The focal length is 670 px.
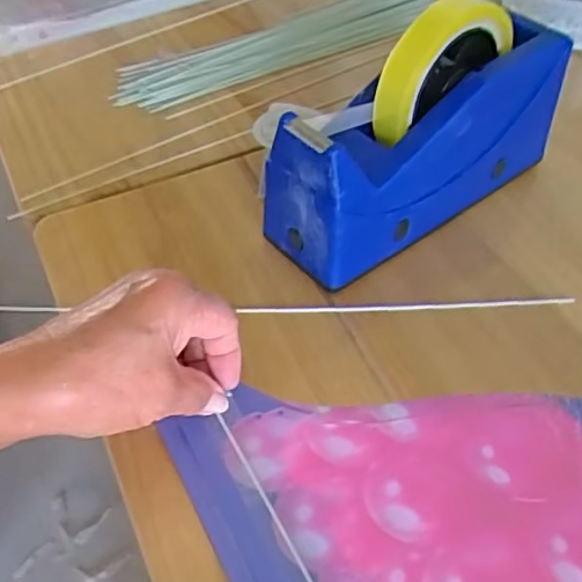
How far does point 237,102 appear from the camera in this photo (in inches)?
21.83

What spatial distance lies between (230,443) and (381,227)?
152mm

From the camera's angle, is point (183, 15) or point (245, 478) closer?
point (245, 478)

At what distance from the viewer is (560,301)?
40.4 cm

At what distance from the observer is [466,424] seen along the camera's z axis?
34.9 cm

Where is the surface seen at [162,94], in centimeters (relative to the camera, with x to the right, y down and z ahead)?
(-10.7, -16.3, 55.6)

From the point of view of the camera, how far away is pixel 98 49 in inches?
24.35

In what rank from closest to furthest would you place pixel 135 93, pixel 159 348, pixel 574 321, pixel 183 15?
pixel 159 348
pixel 574 321
pixel 135 93
pixel 183 15

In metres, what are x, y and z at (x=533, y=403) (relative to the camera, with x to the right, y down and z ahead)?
(0.129, 0.060, 0.357)

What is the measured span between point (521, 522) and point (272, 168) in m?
0.228

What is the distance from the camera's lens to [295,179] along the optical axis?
0.379 meters

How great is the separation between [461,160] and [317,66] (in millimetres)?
225

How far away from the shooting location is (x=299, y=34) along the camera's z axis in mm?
608

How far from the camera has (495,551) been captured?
1.009ft

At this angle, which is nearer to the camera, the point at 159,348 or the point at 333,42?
the point at 159,348

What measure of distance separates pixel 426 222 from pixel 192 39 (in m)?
0.350

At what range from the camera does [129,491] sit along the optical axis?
0.328 metres

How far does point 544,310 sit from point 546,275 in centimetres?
2.8

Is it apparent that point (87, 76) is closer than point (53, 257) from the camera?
No

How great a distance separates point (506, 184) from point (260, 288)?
0.192 m

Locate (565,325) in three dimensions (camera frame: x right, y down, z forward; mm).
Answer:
(160, 20, 393)

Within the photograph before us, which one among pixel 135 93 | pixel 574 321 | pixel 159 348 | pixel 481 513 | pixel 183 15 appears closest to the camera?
pixel 159 348

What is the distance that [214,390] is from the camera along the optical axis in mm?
336
